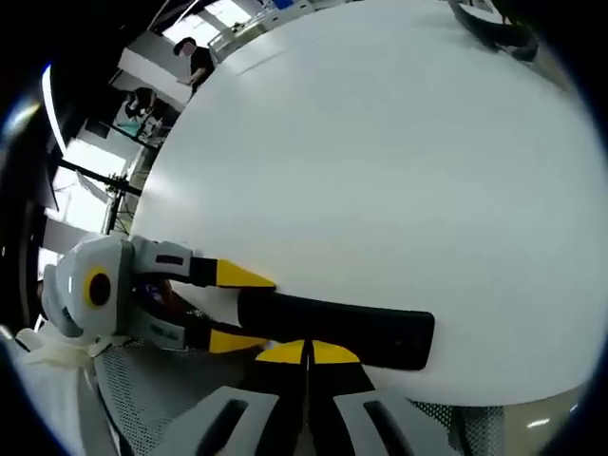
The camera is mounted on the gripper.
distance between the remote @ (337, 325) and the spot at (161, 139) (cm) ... 237.6
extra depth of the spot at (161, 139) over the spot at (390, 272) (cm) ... 138.5
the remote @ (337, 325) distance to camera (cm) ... 11.8
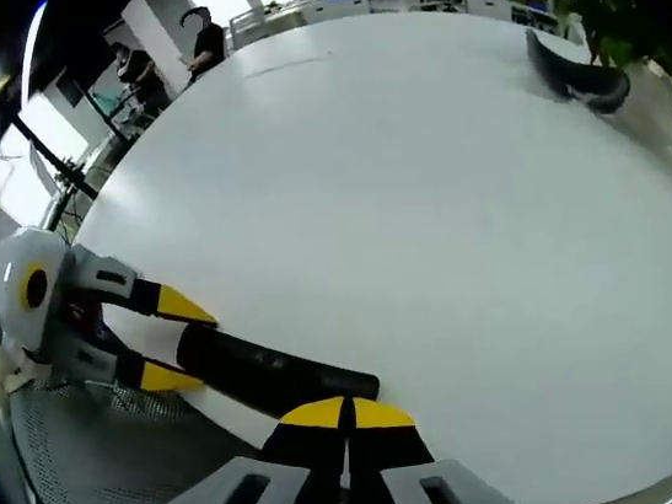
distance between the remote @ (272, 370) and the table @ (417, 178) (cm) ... 16.8
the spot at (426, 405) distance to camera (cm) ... 11.4
